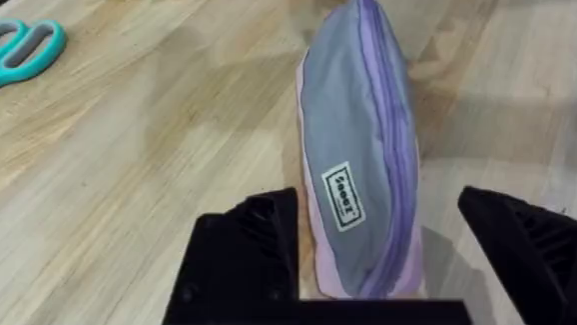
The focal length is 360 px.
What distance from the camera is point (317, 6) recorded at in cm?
39.3

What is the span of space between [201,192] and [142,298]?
0.084 metres

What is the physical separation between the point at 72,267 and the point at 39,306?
2.9 cm

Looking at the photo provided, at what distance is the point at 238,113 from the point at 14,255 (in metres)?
0.194

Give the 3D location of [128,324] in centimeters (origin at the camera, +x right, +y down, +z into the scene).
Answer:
(-10.4, 10.5, 23.5)

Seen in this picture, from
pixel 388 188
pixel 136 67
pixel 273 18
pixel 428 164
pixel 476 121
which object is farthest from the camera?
pixel 273 18

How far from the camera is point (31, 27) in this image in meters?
0.359

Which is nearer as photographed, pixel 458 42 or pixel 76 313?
pixel 76 313

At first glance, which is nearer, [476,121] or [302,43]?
[476,121]

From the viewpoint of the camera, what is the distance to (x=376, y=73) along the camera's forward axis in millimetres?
209

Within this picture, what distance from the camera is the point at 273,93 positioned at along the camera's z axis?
0.332 meters

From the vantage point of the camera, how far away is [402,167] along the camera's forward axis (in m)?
0.194

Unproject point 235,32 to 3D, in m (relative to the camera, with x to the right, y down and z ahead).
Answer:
(-0.054, -0.131, 0.372)

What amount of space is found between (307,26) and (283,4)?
1.69 inches

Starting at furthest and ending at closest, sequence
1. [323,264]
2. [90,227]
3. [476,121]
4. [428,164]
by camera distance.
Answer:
1. [476,121]
2. [428,164]
3. [90,227]
4. [323,264]

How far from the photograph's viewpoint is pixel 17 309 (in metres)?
0.240

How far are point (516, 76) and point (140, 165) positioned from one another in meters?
0.351

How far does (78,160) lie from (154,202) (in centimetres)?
7.7

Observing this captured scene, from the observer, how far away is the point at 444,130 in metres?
0.312

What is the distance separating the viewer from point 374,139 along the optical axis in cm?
20.3

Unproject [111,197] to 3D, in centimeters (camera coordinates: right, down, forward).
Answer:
(-13.5, 2.7, 28.1)

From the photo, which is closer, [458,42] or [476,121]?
[476,121]

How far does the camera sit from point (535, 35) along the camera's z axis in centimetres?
37.3
